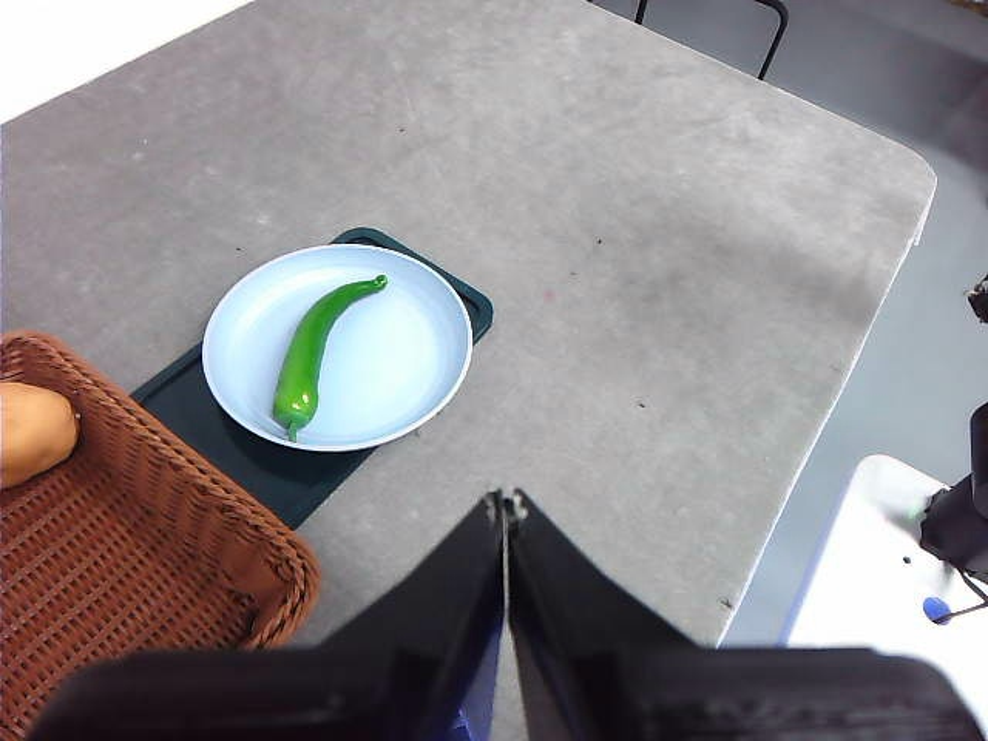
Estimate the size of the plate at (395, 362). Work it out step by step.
Real size ≈ 19.9 cm
Edges: (203, 347), (471, 347)
Apparent size = 471 - 203 = 268 px
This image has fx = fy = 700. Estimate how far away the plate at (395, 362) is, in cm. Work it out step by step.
Depth = focal length · real size / apparent size = 700 · 19.9 / 268 = 52.0 cm
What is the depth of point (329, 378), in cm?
54.5
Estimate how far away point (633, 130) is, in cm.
78.2
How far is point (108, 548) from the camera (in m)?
0.445
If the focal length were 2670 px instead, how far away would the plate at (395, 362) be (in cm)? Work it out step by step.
Depth = focal length · real size / apparent size = 2670 · 19.9 / 268 = 198.3 cm
